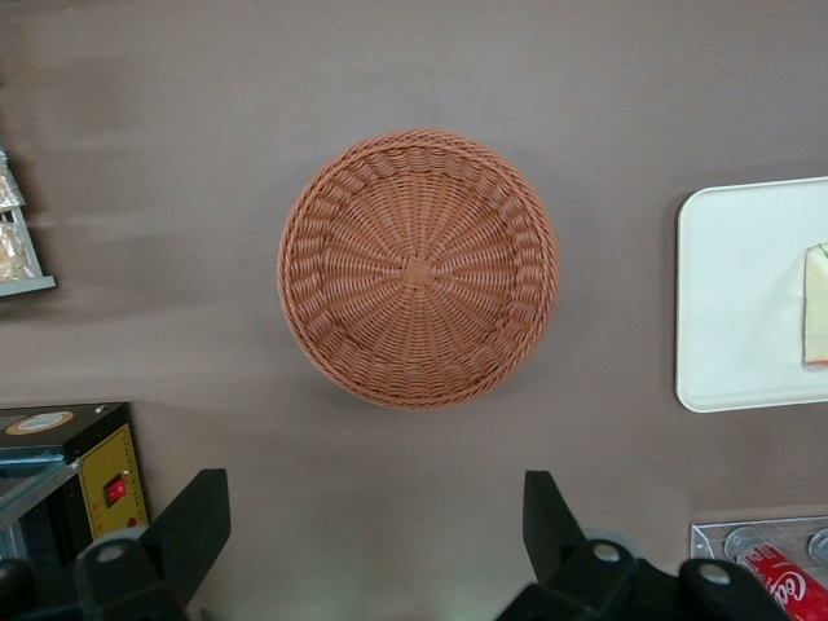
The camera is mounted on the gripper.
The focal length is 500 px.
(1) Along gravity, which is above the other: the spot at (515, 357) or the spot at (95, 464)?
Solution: The spot at (95, 464).
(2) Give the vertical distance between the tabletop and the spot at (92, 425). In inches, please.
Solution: Around 2.7 inches.
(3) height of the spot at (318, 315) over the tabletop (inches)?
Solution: Around 1.1 inches.
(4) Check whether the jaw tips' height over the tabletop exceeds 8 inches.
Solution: Yes.
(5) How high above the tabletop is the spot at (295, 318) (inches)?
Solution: Around 2.1 inches.
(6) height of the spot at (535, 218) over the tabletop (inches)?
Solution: Around 2.4 inches.
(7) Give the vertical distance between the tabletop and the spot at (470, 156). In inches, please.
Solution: Around 2.3 inches.
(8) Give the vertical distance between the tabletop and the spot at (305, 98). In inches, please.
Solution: Around 0.0 inches.
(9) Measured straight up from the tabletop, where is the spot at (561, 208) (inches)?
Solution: Around 0.0 inches.
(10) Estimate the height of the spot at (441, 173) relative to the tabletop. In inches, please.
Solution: Around 0.6 inches.
